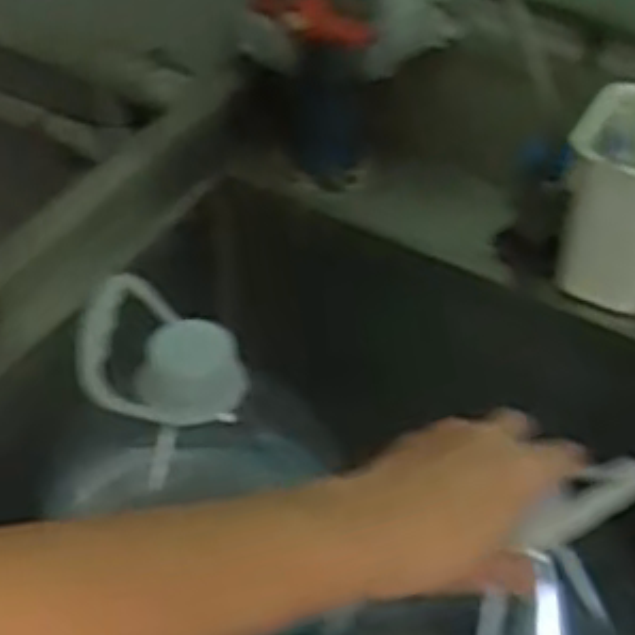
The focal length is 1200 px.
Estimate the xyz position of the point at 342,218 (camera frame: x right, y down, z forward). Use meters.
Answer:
(0.016, -0.064, 0.780)

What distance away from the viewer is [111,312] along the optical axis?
621 millimetres

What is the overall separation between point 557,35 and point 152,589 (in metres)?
0.512

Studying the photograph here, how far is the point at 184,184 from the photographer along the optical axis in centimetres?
83.1

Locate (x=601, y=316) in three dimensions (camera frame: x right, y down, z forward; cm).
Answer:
(17.9, -0.1, 74.4)

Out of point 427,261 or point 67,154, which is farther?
point 67,154

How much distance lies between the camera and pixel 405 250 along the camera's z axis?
2.570 ft

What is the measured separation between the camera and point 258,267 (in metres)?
0.817

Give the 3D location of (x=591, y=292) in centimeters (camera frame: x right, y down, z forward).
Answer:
(17.1, -1.5, 74.1)

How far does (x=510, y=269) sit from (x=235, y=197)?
0.185 m

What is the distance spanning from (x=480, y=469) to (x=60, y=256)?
1.132ft

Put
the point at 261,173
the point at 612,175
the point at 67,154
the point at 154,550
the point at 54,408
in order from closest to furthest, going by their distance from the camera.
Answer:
1. the point at 154,550
2. the point at 612,175
3. the point at 54,408
4. the point at 261,173
5. the point at 67,154

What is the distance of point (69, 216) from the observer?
2.466 ft

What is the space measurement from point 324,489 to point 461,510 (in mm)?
63

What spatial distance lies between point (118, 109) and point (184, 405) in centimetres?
50.1

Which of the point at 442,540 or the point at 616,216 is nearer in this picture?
the point at 442,540

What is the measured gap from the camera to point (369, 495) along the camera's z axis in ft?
1.636

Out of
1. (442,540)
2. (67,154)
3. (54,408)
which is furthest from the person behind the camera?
(67,154)

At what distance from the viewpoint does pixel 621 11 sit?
0.761 meters

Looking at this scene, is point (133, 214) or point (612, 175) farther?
point (133, 214)

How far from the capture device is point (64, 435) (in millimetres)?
792

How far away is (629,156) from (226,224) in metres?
0.277

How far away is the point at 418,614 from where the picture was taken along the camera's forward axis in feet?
2.612
